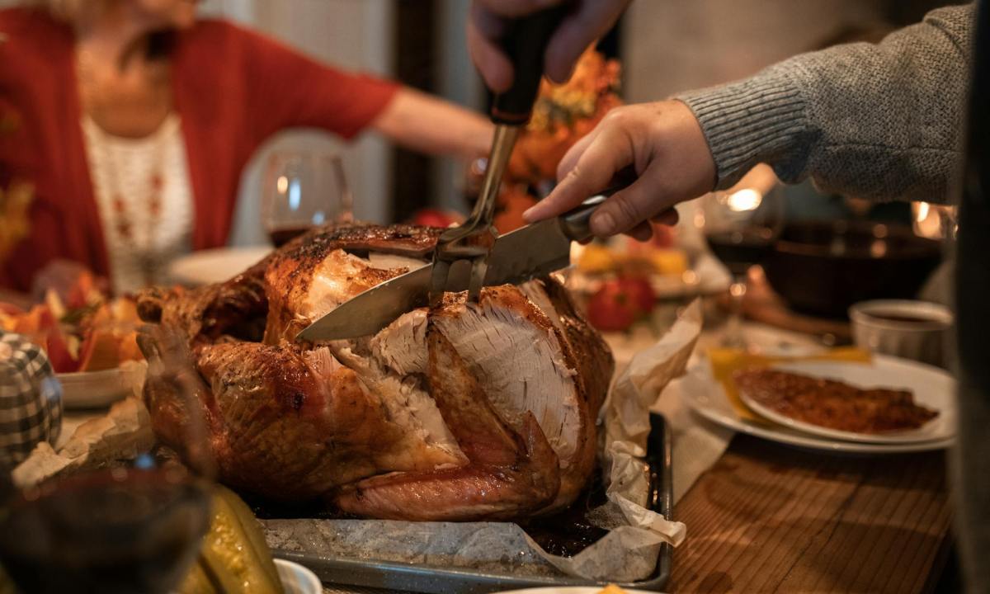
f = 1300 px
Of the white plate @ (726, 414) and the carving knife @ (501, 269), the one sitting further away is the white plate.
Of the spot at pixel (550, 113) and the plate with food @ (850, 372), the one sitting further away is the spot at pixel (550, 113).
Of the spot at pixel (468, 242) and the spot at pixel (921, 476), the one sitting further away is the spot at pixel (921, 476).
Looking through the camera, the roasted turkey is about 1.019 metres away.
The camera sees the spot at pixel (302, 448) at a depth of 0.999 metres.
